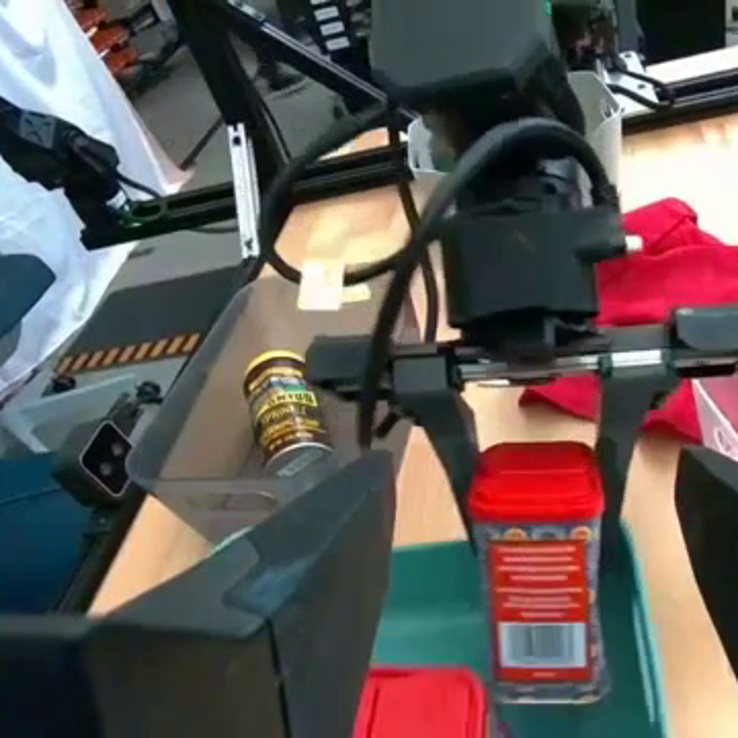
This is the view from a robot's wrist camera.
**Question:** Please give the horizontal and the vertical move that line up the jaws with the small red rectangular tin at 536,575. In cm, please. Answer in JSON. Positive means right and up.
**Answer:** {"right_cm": 1.2, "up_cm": -9.2}

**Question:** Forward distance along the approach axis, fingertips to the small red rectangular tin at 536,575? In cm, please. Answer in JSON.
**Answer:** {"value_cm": 9.6}

